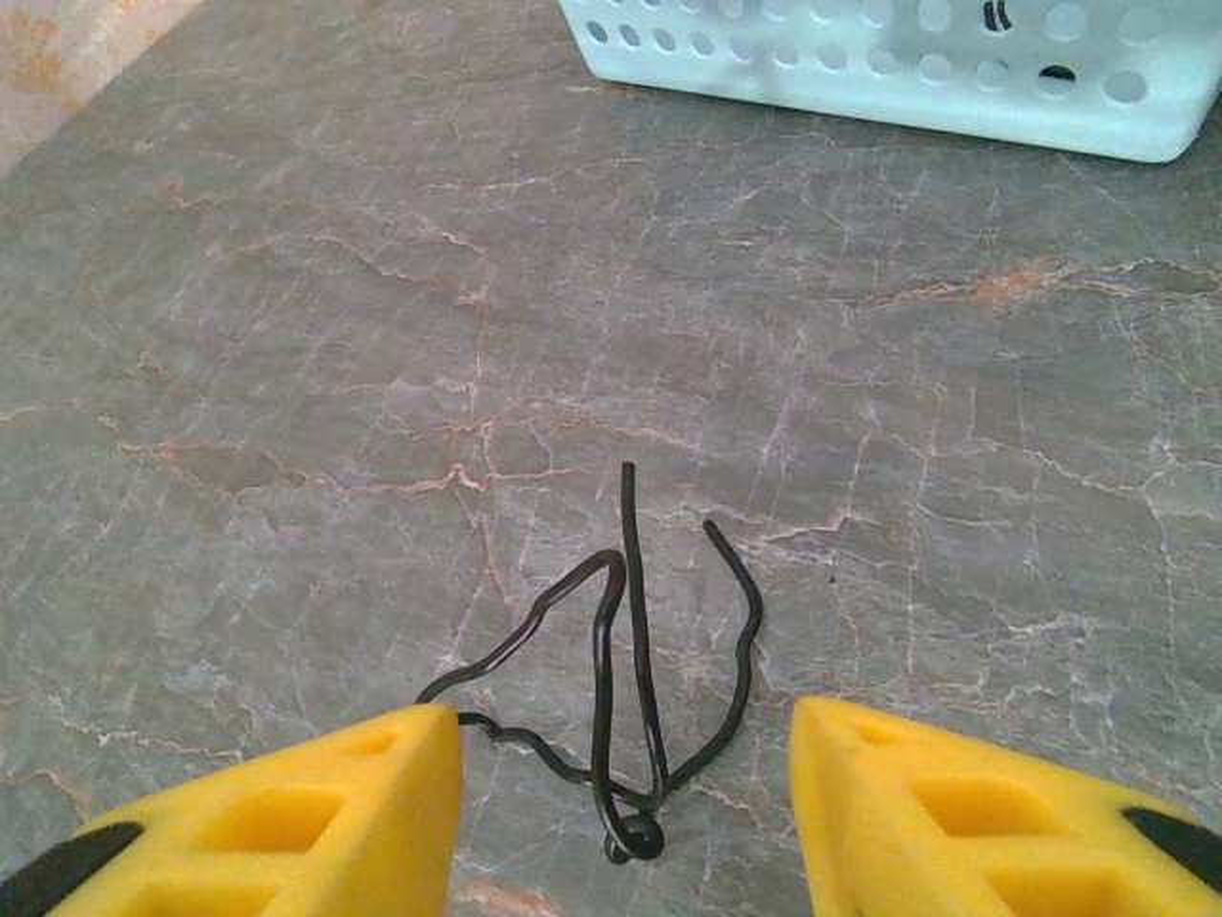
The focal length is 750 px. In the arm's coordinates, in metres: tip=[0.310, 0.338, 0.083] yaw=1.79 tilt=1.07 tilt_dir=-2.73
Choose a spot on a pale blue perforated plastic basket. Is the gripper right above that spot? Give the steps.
Pale blue perforated plastic basket: pixel (1110, 77)
Where the gripper would land: (732, 805)
Gap right in the image ~ 0.106 m
Gap up in the image ~ 0.140 m
Image right, in the arm's axes = (cos(yaw), sin(yaw)) = (cos(1.79), sin(1.79)) = (-0.217, 0.976)
Image up, in the arm's axes = (-sin(yaw), cos(yaw)) = (-0.976, -0.217)
Move = gap right * image right + gap up * image up = 0.106 * (-0.217, 0.976) + 0.140 * (-0.976, -0.217) = (-0.160, 0.073) m
Goal = tip + move = (0.310, 0.338) + (-0.160, 0.073) = (0.150, 0.411) m
Distance to move = sqrt((-0.160)**2 + 0.073**2) = 0.176 m
Lined up (within 0.02 m)? 0.176 >= 0.02, so no
